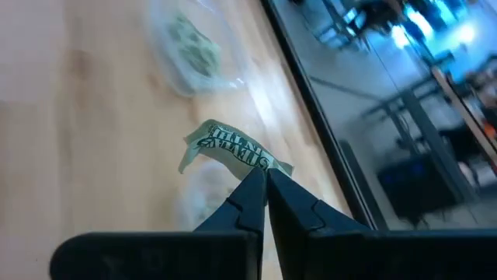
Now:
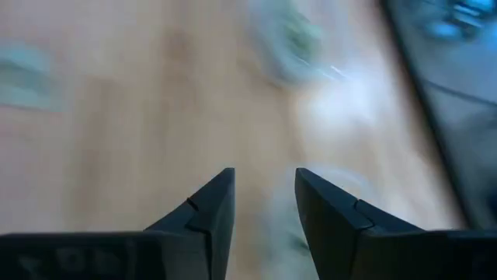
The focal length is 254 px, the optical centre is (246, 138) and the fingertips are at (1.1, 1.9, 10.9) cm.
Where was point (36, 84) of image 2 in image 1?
out of view
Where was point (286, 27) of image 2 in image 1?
[187, 44]
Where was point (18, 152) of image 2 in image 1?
out of view
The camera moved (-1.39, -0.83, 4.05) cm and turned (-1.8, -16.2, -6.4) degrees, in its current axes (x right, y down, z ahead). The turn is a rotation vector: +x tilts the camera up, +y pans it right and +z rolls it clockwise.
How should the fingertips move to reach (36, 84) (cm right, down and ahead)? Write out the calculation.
In image 1: out of view, so can't triangulate
Depth by eye ≈ 15.6 cm
Right of the camera ≈ -13.1 cm
Down from the camera ≈ -3.3 cm
Offset = (right, down, depth) - fingertips = (-13.1, -3.3, 15.6) - (1.1, 1.9, 10.9) = (-14.2, -5.2, 4.7) cm
If I closed now, would that point be between the fingertips? no
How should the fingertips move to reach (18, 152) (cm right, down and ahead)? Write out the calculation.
In image 1: out of view, so can't triangulate
Depth by eye ≈ 14.4 cm
Right of the camera ≈ -13.1 cm
Down from the camera ≈ 0.8 cm
Offset = (right, down, depth) - fingertips = (-13.1, 0.8, 14.4) - (1.1, 1.9, 10.9) = (-14.2, -1.1, 3.5) cm
If I closed now, would that point be between the fingertips? no
